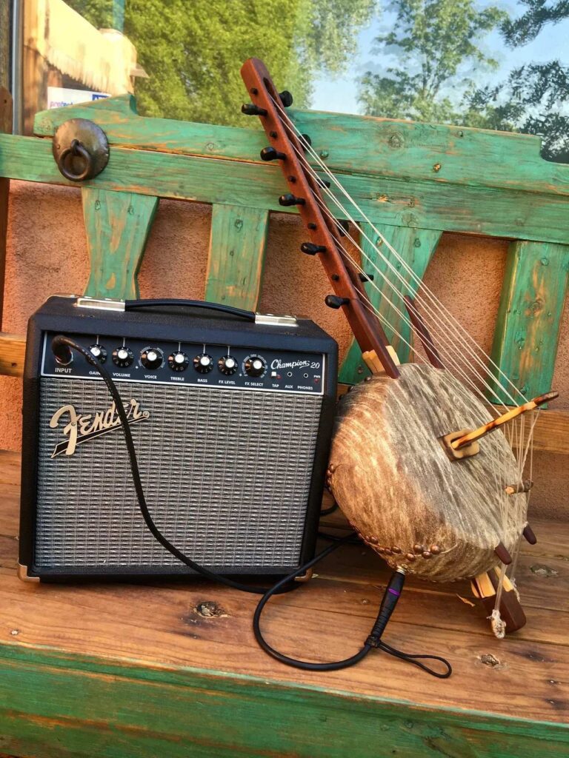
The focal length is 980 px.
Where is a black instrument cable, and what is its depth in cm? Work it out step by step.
Location: (279, 586)
Edges: (52, 349), (446, 676)
Span in the image = sqrt((446 - 52)^2 + (676 - 349)^2) = 512 px
Physical span ≈ 57.4 cm
Distance = focal length * physical span / span in the image = 980 * 57.4 / 512 = 109.9 cm
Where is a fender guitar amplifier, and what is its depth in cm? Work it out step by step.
Location: (184, 434)
Edges: (22, 465), (332, 411)
Span in the image = sqrt((332 - 22)^2 + (465 - 411)^2) = 315 px
Physical span ≈ 36.1 cm
Distance = focal length * physical span / span in the image = 980 * 36.1 / 315 = 112.3 cm
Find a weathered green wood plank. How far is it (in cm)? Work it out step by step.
Location: (384, 292)
Edges: (360, 380), (406, 226)
Span in the image = sqrt((406 - 360)^2 + (380 - 226)^2) = 161 px
Physical span ≈ 23.3 cm
Distance = focal length * physical span / span in the image = 980 * 23.3 / 161 = 141.8 cm
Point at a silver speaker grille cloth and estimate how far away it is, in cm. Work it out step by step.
Location: (183, 473)
Edges: (39, 488), (310, 466)
Span in the image = sqrt((310 - 39)^2 + (488 - 466)^2) = 272 px
Physical span ≈ 31.4 cm
Distance = focal length * physical span / span in the image = 980 * 31.4 / 272 = 113.1 cm
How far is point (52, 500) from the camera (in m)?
1.106
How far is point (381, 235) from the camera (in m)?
1.413
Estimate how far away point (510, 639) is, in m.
1.147
